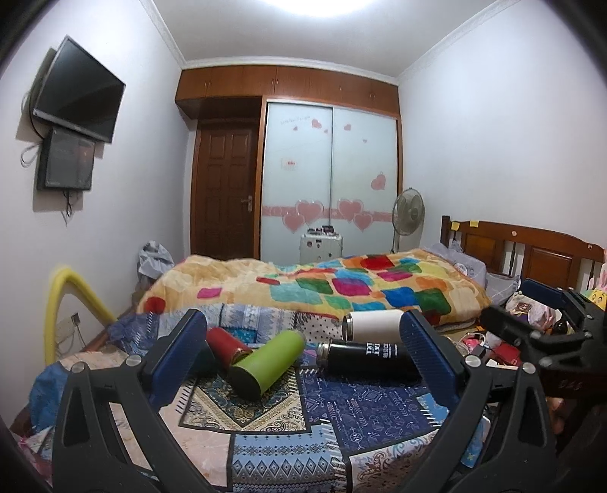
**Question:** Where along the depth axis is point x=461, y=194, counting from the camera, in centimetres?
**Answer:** 146.6

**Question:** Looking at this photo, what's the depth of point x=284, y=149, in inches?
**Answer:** 87.3

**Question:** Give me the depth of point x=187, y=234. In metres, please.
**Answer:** 2.763

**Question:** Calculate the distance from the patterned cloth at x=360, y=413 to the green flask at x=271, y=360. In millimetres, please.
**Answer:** 167

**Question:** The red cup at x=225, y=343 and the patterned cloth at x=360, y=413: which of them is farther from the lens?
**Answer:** red cup

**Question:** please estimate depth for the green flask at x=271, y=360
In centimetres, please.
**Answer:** 34.5

